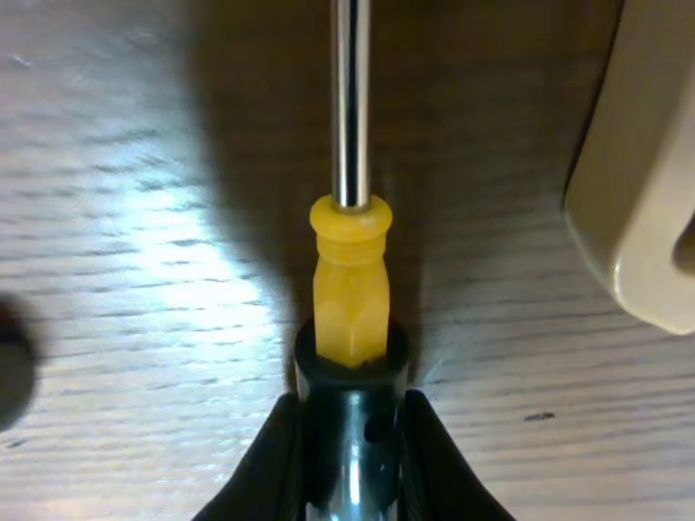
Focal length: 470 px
Less than 2 inches between the lens and point <42, 226>? Answer yes or no.
Answer: no
In this picture, how far from the camera is point <38, 300>? Tell me briefly.
Answer: 3.2 inches or so.
For this image, determine the depth of point <122, 371>. Tell me briefly.
Answer: Looks like 3.7 inches.
Find the distance between point <68, 198> and the camera. Tell me briefly.
Answer: Roughly 2.8 inches.
How far from point <38, 300> is point <42, 226>? Tell me briefly.
Answer: About 0.7 inches.
